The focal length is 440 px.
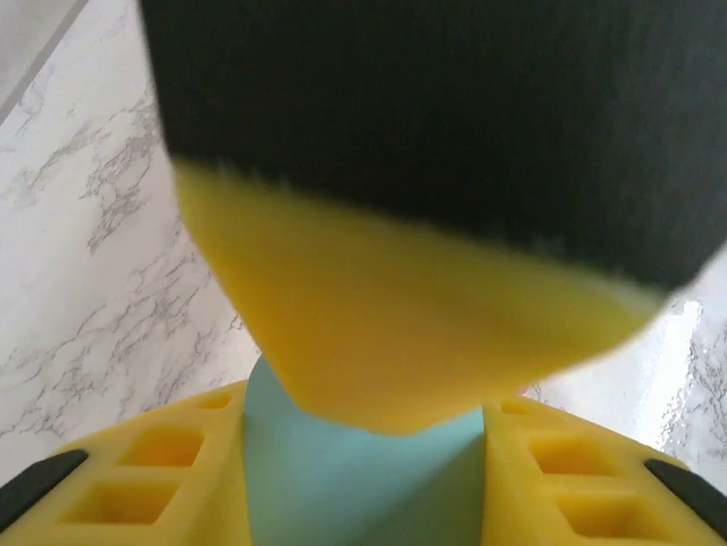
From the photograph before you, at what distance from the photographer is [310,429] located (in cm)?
6.9

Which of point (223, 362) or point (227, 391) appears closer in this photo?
point (227, 391)

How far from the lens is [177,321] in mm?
340

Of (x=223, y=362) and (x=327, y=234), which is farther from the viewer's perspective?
(x=223, y=362)

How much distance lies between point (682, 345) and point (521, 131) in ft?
1.039

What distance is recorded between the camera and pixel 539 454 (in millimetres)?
66

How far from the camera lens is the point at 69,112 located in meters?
0.417

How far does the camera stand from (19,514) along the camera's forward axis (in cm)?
4.8

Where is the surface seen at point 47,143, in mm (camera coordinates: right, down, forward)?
(-294, -120, 410)

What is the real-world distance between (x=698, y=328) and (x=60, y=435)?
0.453 metres

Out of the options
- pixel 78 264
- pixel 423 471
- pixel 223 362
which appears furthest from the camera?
pixel 78 264

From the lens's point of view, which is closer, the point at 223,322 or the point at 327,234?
the point at 327,234

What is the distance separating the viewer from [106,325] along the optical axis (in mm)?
348

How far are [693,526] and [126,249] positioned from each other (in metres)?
0.395

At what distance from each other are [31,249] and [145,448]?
1.334 feet

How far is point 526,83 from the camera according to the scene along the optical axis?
38 millimetres

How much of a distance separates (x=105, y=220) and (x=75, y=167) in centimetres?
6.7

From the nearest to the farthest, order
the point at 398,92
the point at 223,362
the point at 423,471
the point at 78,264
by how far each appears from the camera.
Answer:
the point at 398,92 < the point at 423,471 < the point at 223,362 < the point at 78,264

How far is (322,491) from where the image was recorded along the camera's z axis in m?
0.067

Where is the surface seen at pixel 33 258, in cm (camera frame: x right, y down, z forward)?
(-28.1, -1.1, 37.6)

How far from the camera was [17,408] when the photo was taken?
33.8 cm

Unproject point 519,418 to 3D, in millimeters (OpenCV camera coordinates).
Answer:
(26, 24, 72)
